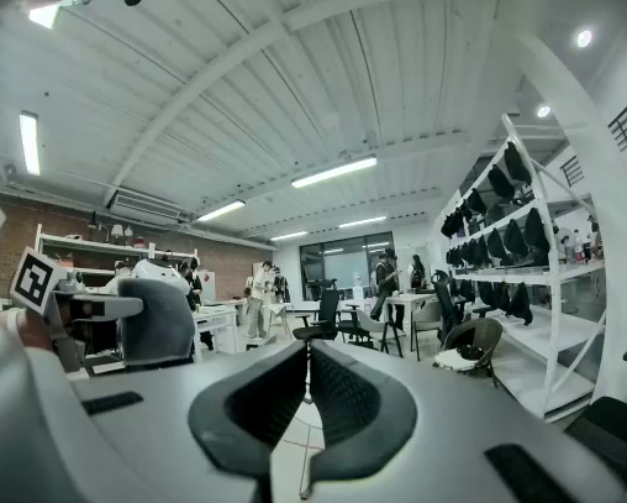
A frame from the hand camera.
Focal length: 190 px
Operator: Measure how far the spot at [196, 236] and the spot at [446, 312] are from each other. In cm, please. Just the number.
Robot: 529.8
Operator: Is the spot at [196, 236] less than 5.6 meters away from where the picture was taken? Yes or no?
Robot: Yes.
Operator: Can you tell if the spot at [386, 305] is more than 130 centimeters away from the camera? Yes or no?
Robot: Yes.
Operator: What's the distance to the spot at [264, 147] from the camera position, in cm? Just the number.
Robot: 222.0
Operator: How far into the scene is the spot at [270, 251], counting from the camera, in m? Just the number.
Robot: 6.116
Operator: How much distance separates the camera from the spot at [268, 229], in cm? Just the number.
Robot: 499.6
